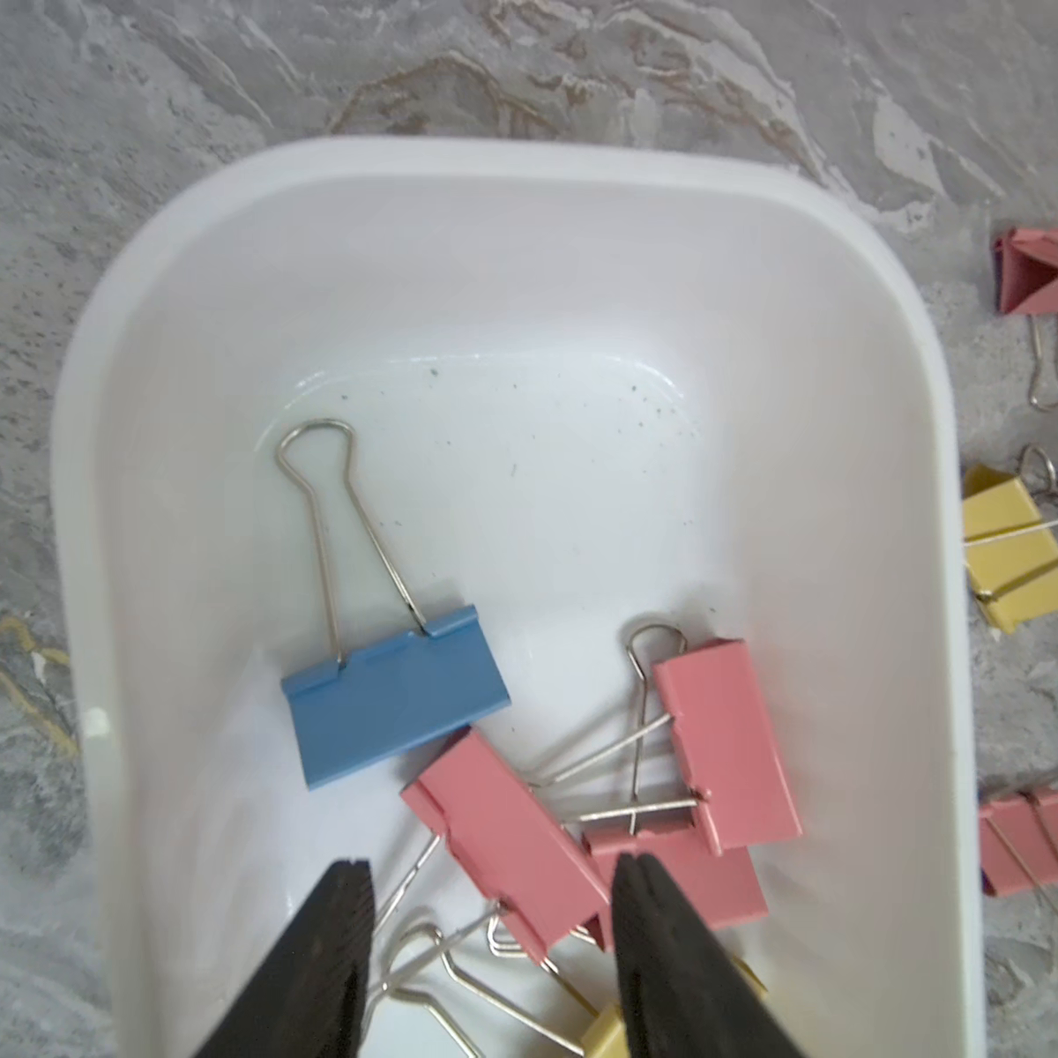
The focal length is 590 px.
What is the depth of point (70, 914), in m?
0.139
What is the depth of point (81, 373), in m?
0.081
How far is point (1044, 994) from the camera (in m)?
0.225
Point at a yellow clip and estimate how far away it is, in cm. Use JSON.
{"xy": [1003, 563], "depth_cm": 19.1}
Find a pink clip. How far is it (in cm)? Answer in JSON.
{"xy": [468, 799], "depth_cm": 14.4}
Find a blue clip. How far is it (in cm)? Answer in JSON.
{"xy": [380, 699], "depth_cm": 14.3}
